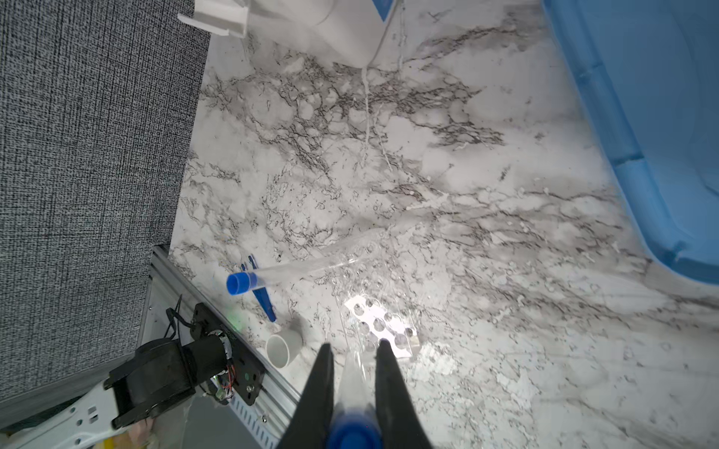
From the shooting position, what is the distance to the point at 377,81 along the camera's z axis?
307 mm

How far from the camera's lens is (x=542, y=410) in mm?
225

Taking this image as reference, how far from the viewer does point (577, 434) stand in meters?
0.21

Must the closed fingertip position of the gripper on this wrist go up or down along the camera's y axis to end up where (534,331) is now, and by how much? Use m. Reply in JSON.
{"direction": "down", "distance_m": 0.048}

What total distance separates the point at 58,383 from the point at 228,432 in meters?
0.42

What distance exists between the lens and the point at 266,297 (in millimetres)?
400

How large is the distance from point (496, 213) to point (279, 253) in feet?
0.98

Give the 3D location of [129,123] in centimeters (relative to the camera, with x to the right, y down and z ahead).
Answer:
(-43.0, -17.0, 49.1)

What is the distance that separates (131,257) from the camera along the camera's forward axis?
0.57 meters

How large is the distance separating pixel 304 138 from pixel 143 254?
0.51 m

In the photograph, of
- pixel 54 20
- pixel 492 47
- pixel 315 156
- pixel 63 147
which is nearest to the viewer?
pixel 492 47

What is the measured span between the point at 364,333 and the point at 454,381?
109 mm

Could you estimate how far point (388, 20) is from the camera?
30.0 centimetres

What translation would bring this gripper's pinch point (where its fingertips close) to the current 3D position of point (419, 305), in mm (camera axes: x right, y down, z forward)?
(80, 44, 187)

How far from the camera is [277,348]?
0.35 metres

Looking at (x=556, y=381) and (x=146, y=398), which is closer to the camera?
(x=556, y=381)

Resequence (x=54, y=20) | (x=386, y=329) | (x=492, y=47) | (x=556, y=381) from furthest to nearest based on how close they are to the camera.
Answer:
(x=54, y=20)
(x=386, y=329)
(x=492, y=47)
(x=556, y=381)

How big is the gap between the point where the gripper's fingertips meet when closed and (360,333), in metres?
0.24

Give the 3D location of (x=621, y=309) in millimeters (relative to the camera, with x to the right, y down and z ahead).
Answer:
(217, 70, 200)

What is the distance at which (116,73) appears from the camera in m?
0.45

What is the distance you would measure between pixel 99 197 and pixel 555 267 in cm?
72.8

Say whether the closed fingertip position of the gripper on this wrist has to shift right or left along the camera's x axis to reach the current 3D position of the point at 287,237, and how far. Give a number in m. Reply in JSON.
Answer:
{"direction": "left", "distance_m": 0.094}

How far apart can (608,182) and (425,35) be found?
218mm

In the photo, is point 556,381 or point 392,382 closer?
point 392,382

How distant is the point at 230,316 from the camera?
1.482ft

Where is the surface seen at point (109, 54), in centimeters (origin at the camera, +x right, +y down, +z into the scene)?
(-42.0, -26.4, 43.8)

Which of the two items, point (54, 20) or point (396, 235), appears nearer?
point (396, 235)
